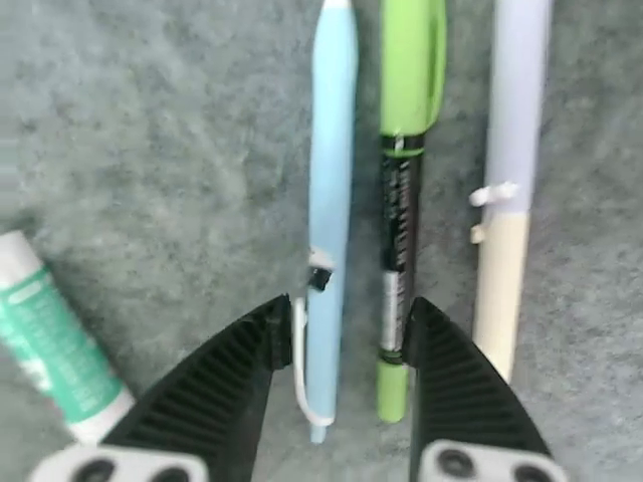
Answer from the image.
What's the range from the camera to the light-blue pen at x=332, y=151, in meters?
It's 0.122 meters away.
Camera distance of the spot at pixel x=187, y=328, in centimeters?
Approximately 15.4 centimeters.
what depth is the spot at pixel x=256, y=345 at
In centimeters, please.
10.8 centimeters.
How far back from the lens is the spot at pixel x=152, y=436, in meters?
Its depth is about 0.080 meters.
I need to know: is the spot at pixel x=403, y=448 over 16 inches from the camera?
No
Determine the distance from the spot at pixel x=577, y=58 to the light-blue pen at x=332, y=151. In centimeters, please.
The distance is about 7.3 centimeters.
